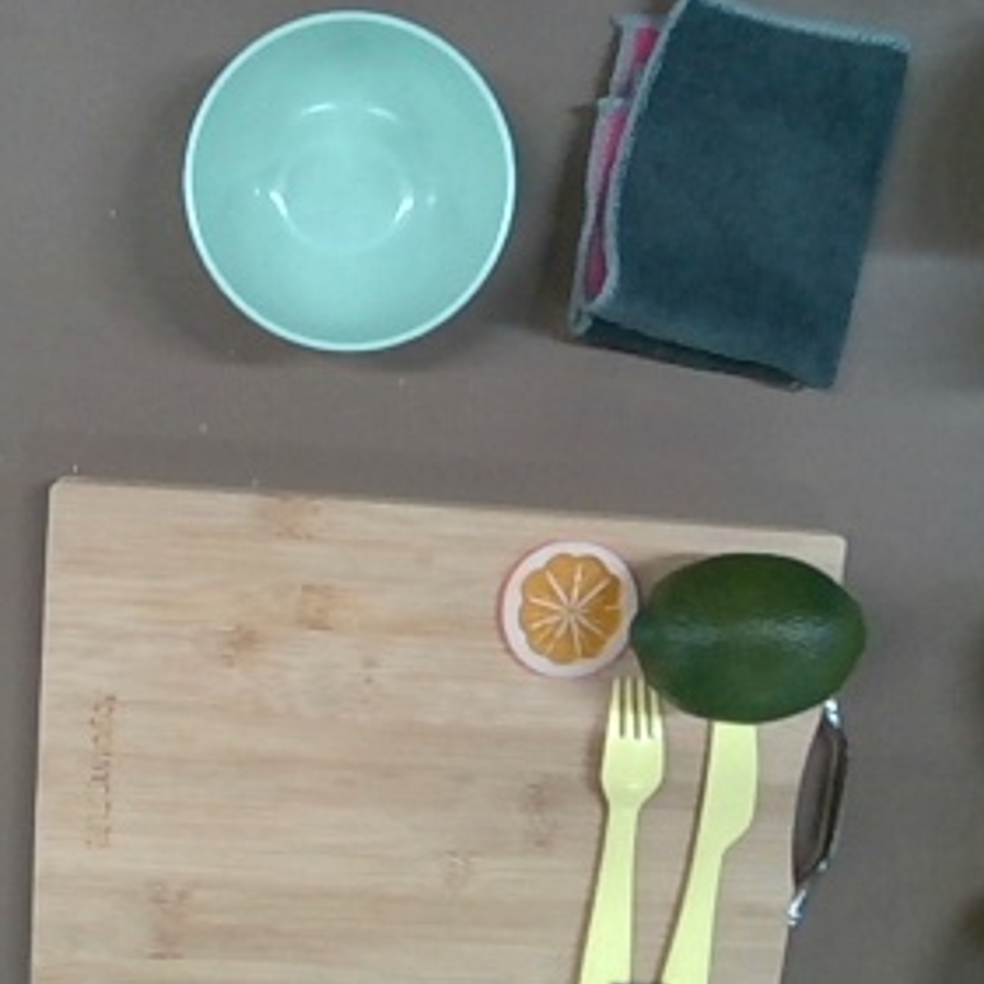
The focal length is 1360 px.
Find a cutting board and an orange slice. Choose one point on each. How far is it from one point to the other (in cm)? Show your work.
Cutting board: pixel (320, 817), depth ≈ 57.6 cm
Orange slice: pixel (569, 597), depth ≈ 55.9 cm
Difference in the image plane ≈ 13.9 cm
Depth difference = 57.6 - 55.9 = 1.7 cm
Total distance = √(difference in the image plane² + depth difference²) = √(13.9² + 1.7²) = 14.0 cm
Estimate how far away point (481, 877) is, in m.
0.585
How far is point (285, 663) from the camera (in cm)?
56.2
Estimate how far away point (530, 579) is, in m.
0.557
